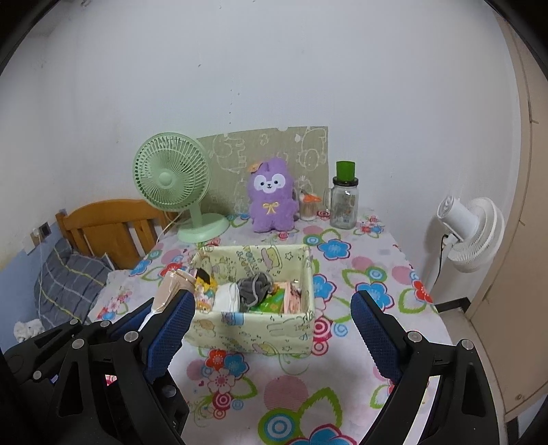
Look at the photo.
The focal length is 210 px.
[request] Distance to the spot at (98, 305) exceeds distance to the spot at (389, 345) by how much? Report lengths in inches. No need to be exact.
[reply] 16 inches
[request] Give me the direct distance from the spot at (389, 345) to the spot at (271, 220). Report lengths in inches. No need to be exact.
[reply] 21 inches
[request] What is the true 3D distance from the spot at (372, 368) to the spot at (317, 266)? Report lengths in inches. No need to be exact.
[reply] 10 inches
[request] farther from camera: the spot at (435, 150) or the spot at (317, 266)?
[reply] The spot at (435, 150)
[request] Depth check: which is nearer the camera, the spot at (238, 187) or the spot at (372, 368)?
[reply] The spot at (372, 368)
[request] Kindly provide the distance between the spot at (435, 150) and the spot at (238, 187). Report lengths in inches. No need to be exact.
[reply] 29 inches
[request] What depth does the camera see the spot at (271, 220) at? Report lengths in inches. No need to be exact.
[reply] 23 inches
